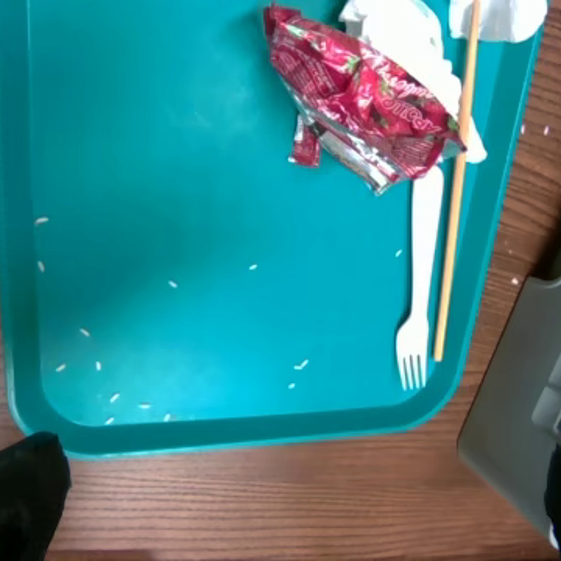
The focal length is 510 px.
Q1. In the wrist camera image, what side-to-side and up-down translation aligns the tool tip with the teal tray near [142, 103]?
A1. 8.8 cm left / 3.9 cm up

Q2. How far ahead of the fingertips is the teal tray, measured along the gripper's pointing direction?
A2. 21.0 cm

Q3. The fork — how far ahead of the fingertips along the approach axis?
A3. 25.0 cm

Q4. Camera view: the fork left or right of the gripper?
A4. right

